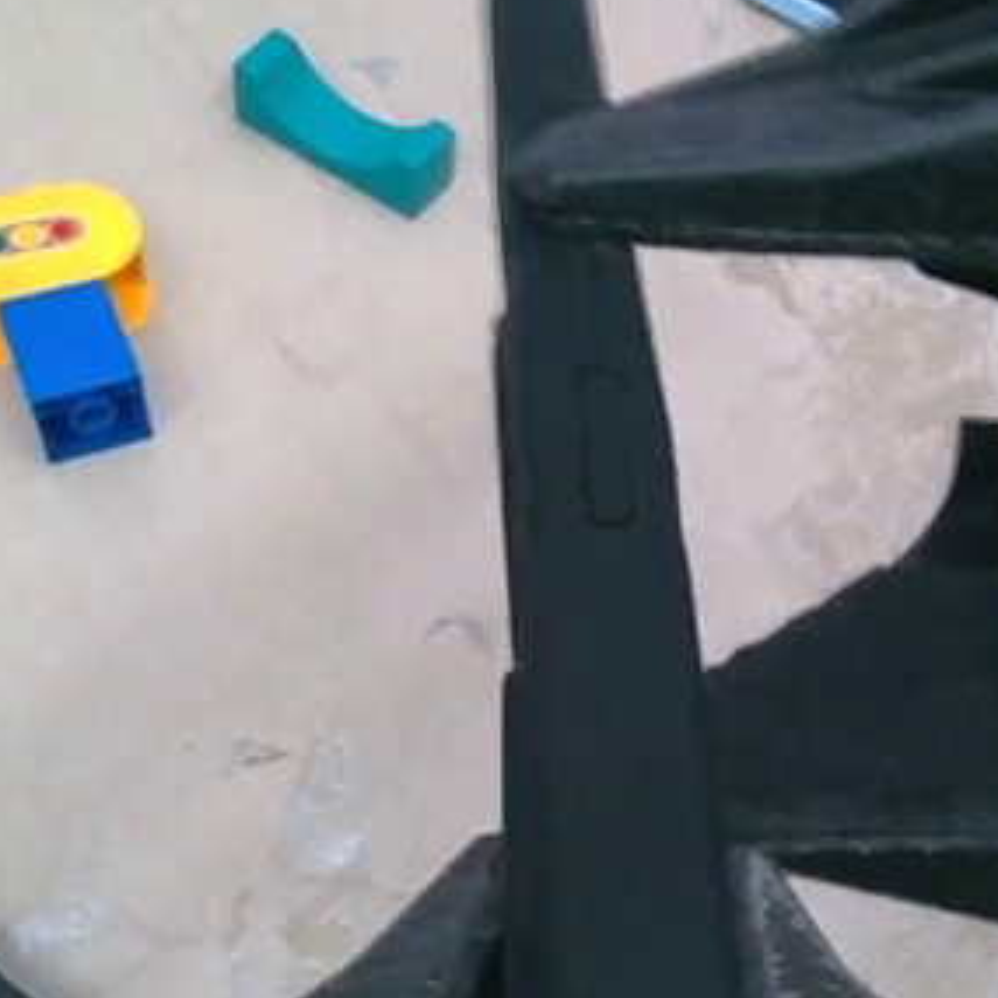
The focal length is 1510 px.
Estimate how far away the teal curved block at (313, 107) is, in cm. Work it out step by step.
Actual size: about 8.1 cm
Opposite edges: (235, 62), (445, 182)
Size in pixels = sqrt((445 - 235)^2 + (182 - 62)^2) = 242 px
Distance from the camera = focal length * actual size / size in pixels = 1510 * 8.1 / 242 = 50.5 cm
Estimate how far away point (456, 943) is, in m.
0.113
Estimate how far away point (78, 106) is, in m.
0.510
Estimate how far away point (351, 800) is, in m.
0.414
